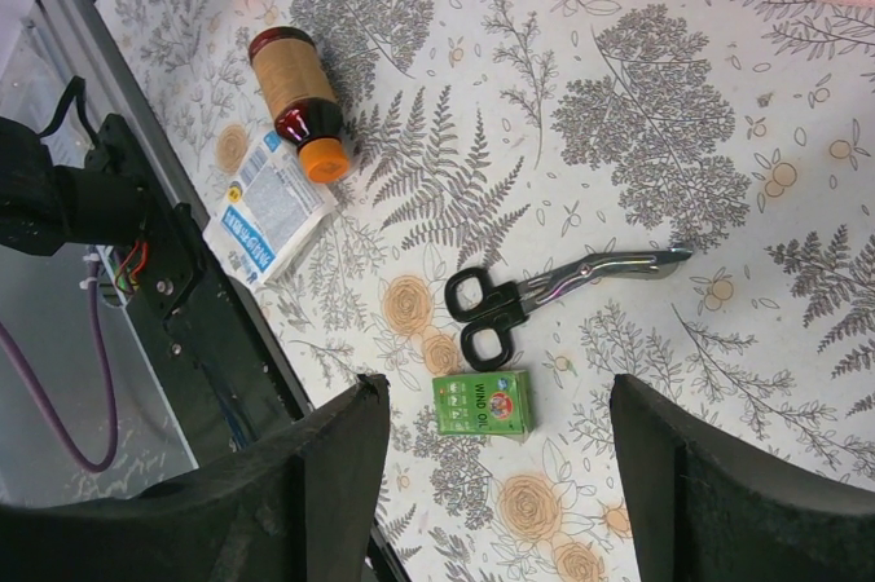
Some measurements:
Prompt: What's the lateral misalignment of the scissors seen at (514, 300) relative to the jaws?
Response: 0.8 cm to the right

Prompt: How far does the TCP still need to travel forward to reach the level of the scissors seen at (514, 300)?
(A) 13.4 cm (B) 25.0 cm (C) 46.6 cm
Response: (A) 13.4 cm

